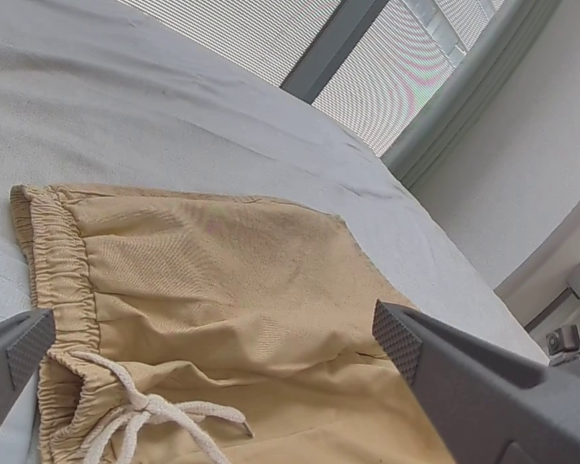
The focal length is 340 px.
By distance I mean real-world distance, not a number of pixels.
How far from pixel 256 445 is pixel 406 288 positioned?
1.388 feet

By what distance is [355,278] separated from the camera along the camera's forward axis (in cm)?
44.3

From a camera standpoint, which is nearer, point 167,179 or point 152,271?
point 152,271

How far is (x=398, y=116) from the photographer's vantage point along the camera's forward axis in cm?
180.9

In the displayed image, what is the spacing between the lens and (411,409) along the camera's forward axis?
1.096 feet

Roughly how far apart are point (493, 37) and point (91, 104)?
6.539ft

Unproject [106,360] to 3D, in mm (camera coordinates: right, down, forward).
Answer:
(-81, 65, 148)

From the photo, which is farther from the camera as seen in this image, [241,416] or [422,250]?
[422,250]

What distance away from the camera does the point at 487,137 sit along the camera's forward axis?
1.92 m

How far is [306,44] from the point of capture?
1358mm

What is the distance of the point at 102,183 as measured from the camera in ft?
0.88

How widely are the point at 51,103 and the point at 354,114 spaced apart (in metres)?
1.56

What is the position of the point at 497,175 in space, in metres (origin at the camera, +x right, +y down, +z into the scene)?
(1.195, -0.260, 1.889)

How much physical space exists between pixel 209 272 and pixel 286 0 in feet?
4.27

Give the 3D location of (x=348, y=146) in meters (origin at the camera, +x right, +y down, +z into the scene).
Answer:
(0.214, -0.298, 1.228)

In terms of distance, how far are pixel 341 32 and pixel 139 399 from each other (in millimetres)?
1494

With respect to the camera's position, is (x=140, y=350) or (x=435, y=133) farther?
(x=435, y=133)

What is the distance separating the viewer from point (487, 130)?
191.3cm

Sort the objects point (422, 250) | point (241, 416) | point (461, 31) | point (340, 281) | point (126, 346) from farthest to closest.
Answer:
point (461, 31)
point (422, 250)
point (340, 281)
point (241, 416)
point (126, 346)

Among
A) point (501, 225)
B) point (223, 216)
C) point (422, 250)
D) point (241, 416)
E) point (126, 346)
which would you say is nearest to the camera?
point (126, 346)

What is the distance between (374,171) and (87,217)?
110.5 cm

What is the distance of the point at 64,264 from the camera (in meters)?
0.16

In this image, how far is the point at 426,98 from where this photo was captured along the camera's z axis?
1.81 meters
